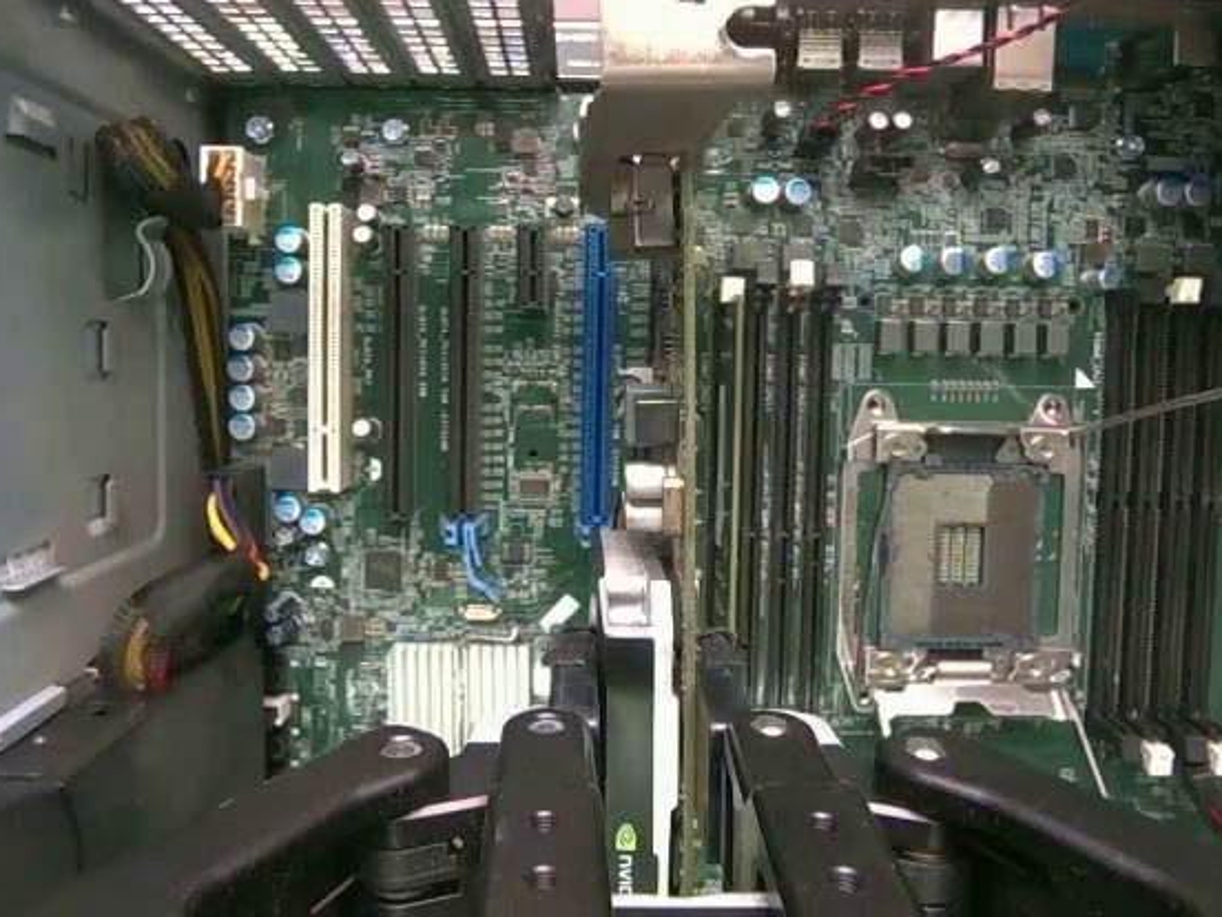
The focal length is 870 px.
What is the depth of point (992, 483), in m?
0.273
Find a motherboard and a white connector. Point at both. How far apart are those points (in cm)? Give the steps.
Motherboard: at (913, 291), depth ≈ 27.3 cm
White connector: at (328, 342), depth ≈ 26.0 cm
Offset in the image plane ≈ 18.0 cm
Depth offset = 27.3 - 26.0 = 1.3 cm
Distance = √(offset in the image plane² + depth offset²) = √(18.0² + 1.3²) = 18.0 cm
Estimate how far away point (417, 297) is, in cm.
27.1
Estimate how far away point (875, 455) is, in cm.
27.3
